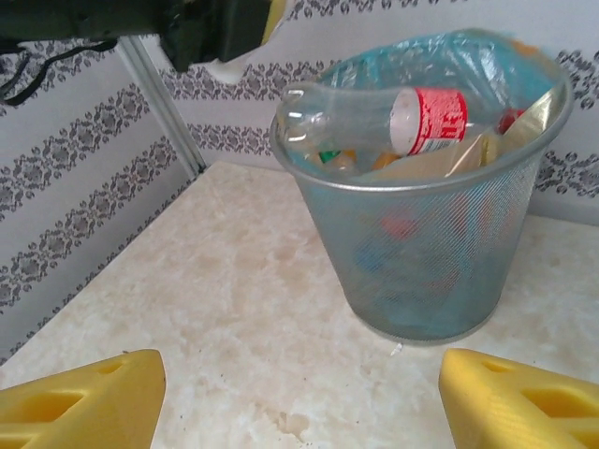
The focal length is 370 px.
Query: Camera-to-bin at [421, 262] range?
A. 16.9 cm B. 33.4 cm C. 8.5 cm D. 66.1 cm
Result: B
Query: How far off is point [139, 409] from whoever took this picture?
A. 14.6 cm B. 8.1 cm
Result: B
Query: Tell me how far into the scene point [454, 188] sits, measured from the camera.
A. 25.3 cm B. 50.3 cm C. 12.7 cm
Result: A
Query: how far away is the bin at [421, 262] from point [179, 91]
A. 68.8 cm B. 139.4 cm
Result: A
